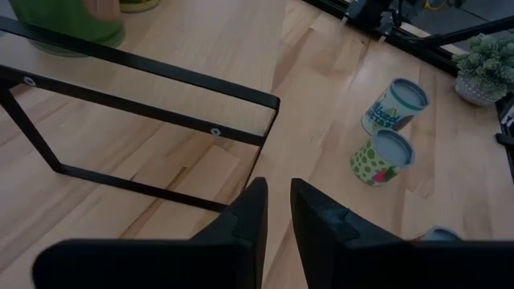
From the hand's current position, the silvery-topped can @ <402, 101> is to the right.
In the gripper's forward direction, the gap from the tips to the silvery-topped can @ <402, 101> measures 28.4 cm.
